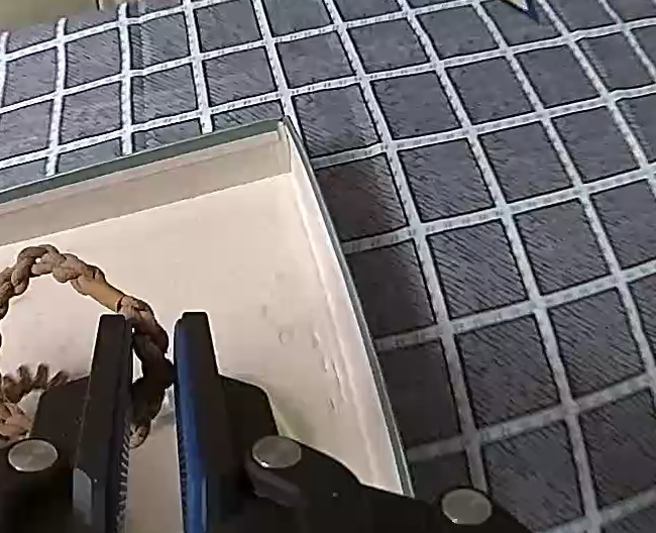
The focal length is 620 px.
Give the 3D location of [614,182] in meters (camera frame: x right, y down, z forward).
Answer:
(0.132, -0.032, 0.260)

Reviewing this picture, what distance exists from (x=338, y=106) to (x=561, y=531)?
0.678 feet

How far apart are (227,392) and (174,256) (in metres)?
0.162

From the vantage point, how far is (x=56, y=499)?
2.83 inches

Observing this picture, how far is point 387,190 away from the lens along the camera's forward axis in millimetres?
263

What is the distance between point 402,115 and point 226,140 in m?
0.088

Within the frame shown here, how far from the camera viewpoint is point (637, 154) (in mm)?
265

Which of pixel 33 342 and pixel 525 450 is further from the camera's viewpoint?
pixel 33 342

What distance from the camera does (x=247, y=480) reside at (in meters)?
0.080

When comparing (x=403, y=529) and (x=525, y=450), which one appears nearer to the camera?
(x=403, y=529)

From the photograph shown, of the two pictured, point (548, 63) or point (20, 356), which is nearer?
point (20, 356)

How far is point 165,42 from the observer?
0.316m

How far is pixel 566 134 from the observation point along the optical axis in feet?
0.894

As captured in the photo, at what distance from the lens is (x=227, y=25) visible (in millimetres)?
319

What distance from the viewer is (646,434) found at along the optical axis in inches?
8.25

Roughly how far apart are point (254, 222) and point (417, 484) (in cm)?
12.4

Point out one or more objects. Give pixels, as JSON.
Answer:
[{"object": "braided rope bracelet", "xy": [3, 308]}]

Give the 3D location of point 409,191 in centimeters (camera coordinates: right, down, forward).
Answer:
(3.5, -3.1, 26.2)
